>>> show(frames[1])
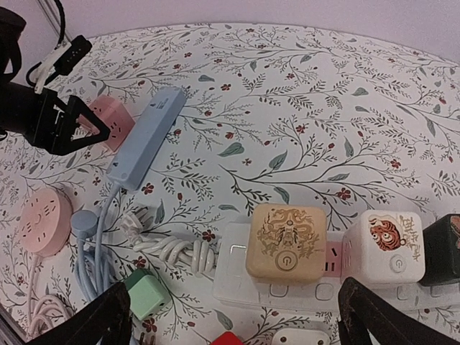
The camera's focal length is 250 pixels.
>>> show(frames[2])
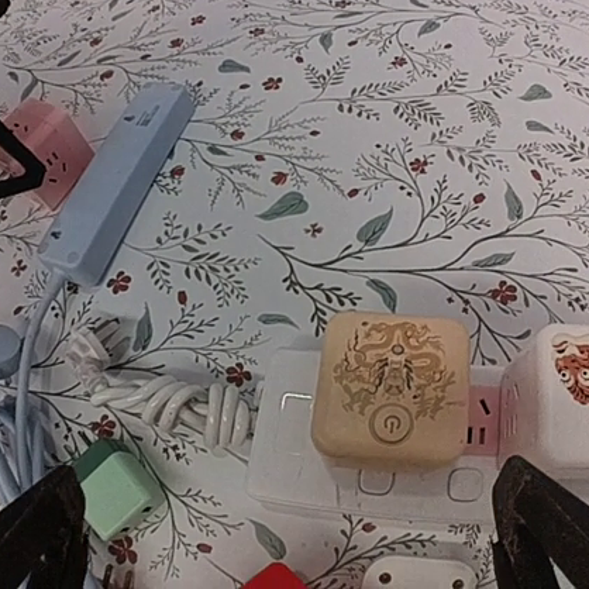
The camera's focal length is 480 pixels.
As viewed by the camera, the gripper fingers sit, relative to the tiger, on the left.
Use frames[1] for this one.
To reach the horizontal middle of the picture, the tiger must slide left.
